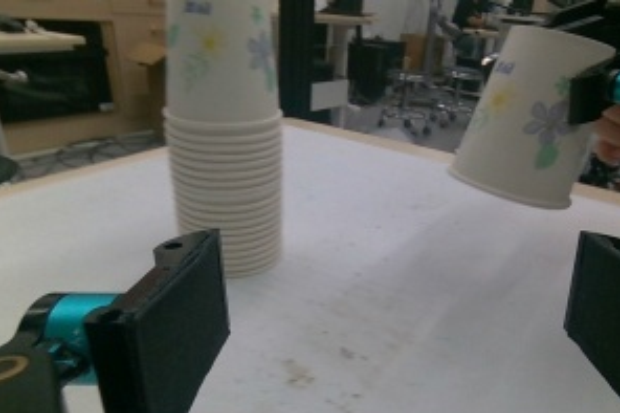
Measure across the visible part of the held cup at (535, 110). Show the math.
True size: about 8.1 cm
Edge pixels: (506, 199), (562, 32)
Size in pixels = sqrt((562 - 506)^2 + (199 - 32)^2) = 176 px
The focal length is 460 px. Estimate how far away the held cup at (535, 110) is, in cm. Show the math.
Distance from the camera = focal length * true size / size in pixels = 460 * 8.1 / 176 = 21.2 cm
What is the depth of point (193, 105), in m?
0.254
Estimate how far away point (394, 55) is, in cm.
379.0
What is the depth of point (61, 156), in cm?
227.8
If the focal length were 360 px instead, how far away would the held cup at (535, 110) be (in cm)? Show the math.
Distance from the camera = focal length * true size / size in pixels = 360 * 8.1 / 176 = 16.6 cm
